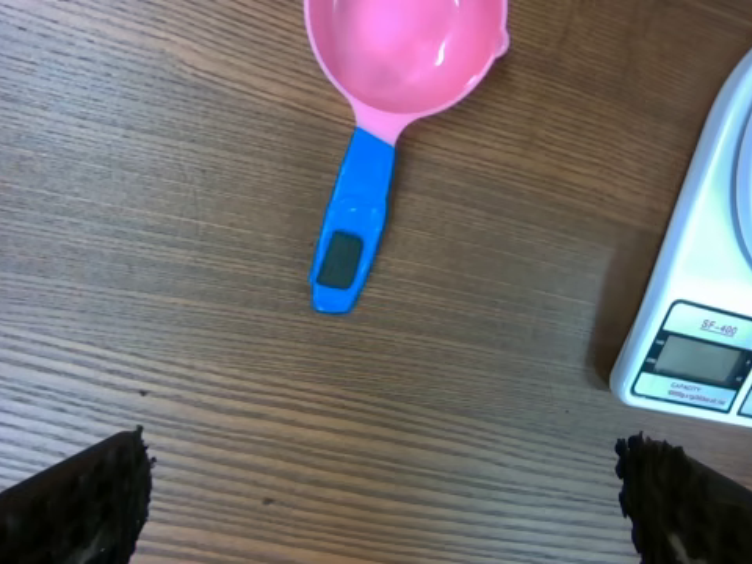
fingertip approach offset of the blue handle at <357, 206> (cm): 13.1
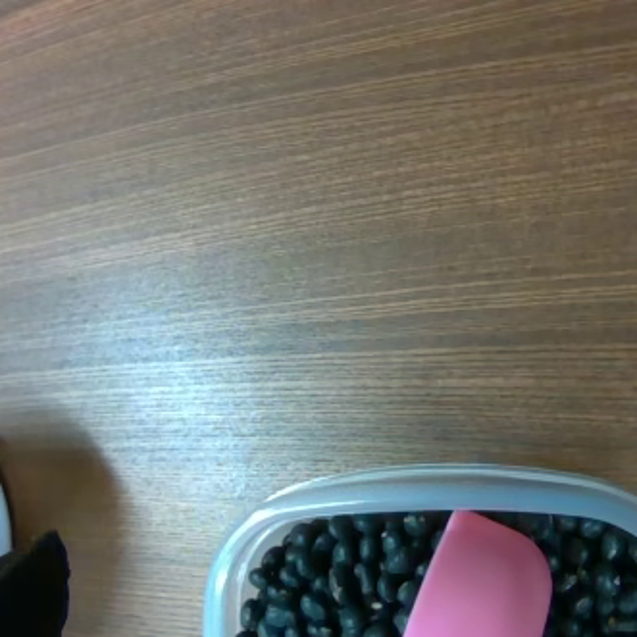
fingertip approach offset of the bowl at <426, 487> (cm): 8.2
